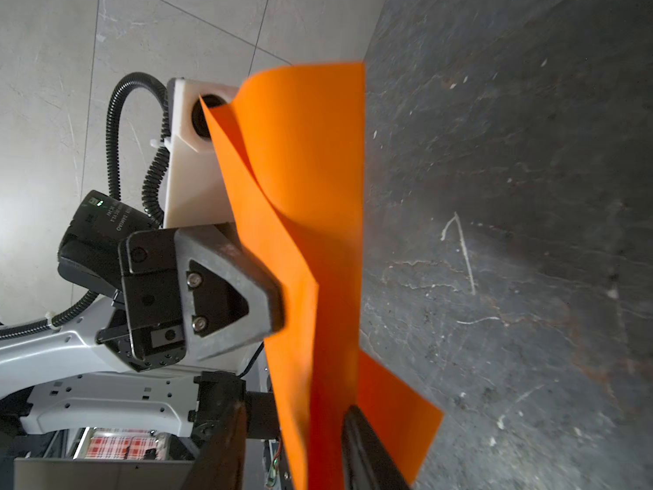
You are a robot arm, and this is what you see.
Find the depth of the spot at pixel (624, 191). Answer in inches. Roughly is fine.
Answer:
7 inches.
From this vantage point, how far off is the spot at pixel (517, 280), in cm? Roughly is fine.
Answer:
21 centimeters.
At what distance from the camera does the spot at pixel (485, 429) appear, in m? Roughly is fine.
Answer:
0.20 meters.
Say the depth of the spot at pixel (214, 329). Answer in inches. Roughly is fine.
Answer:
6 inches.
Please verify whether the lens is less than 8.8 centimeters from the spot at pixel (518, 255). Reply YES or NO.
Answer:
NO.
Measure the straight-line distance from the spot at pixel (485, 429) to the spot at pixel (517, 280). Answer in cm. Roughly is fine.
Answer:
9 centimeters.
